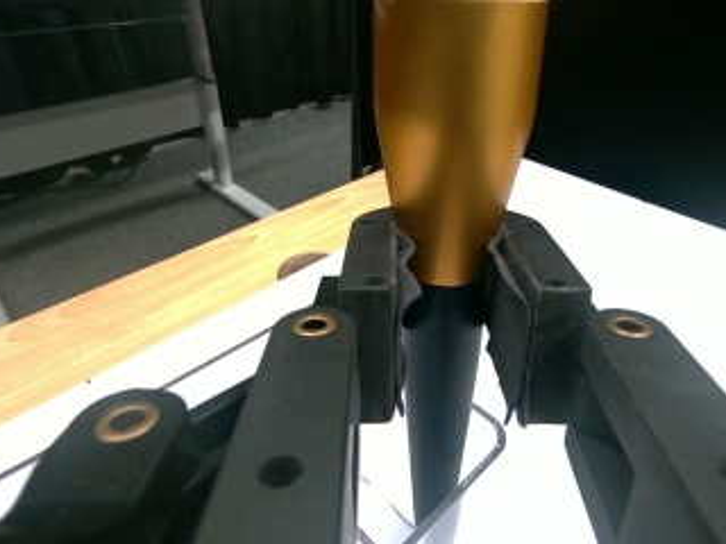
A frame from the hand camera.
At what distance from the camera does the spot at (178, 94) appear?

1.61 m

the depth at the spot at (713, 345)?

0.27 m

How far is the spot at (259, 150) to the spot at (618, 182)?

1.87 m

